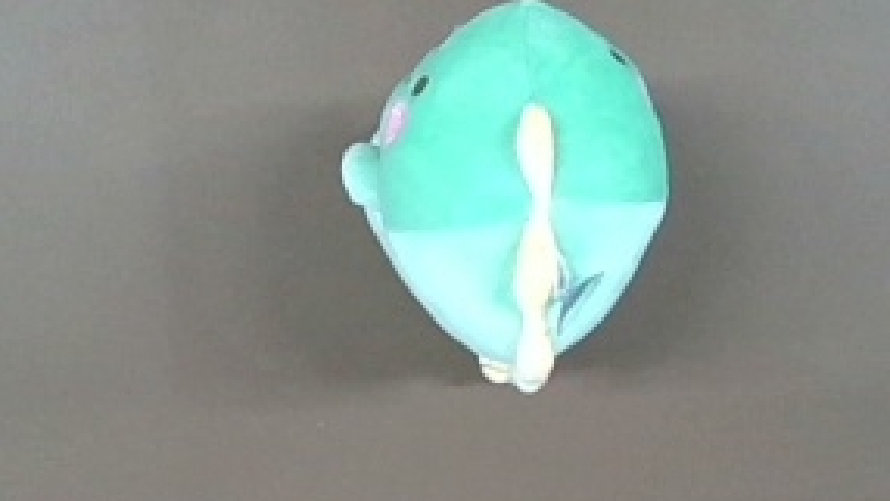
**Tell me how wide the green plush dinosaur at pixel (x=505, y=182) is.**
0.110 m.

